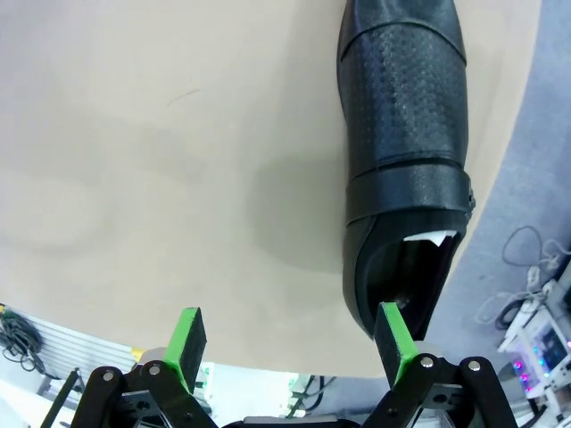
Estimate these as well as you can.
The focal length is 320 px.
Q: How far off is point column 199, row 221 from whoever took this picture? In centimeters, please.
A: About 26.6cm.
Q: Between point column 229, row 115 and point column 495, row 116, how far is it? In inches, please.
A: Close to 8.0in.
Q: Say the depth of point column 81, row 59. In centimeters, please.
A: Approximately 19.1cm.
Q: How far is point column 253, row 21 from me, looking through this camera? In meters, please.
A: 0.183m, roughly.
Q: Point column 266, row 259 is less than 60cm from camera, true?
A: yes
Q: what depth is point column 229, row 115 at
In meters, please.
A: That's 0.218m.
